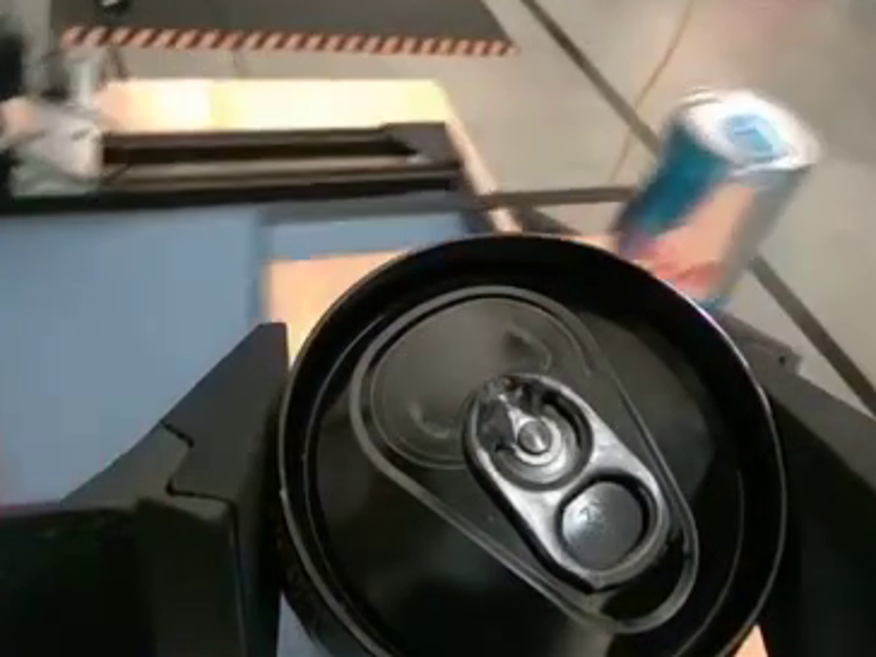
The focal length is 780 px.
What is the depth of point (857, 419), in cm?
8.2
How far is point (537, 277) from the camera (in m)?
0.095
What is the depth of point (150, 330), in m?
0.511
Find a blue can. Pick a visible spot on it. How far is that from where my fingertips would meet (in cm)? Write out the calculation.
Where the fingertips would meet: at (530, 390), depth ≈ 10.9 cm
Blue can: at (742, 150), depth ≈ 27.3 cm
Ahead = object depth - fingertip depth = 27.3 - 10.9 = 16.4 cm
Right of the fingertips ≈ 9.0 cm
Down from the fingertips ≈ -5.6 cm
Total distance = sqrt(ahead^2 + right^2 + down^2) = sqrt(16.4^2 + 9.0^2 + (-5.6)^2) = 19.5 cm
